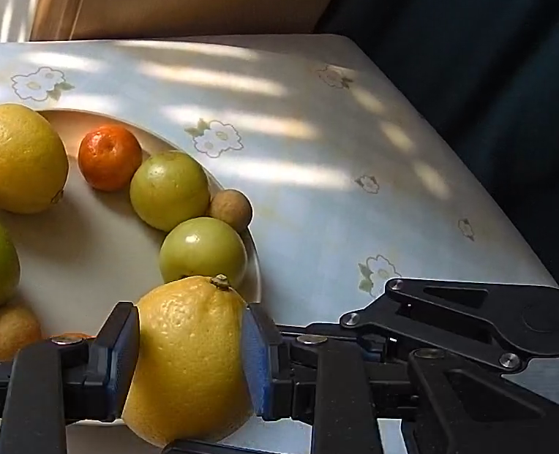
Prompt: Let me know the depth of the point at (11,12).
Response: 536 millimetres.

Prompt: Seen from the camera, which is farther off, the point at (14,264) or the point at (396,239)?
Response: The point at (396,239).

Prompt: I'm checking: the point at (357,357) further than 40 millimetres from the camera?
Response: Yes.

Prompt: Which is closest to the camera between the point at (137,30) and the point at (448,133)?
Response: The point at (137,30).

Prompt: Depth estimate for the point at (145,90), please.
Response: 405 millimetres.

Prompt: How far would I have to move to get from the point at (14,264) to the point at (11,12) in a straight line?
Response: 443 millimetres.

